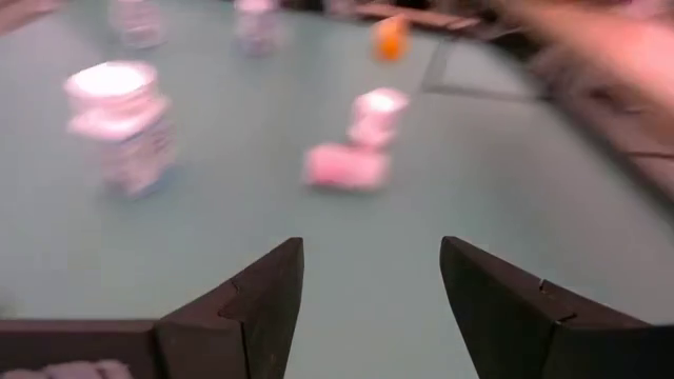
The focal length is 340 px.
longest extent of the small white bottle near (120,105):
9.4cm
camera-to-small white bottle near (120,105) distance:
21.4cm
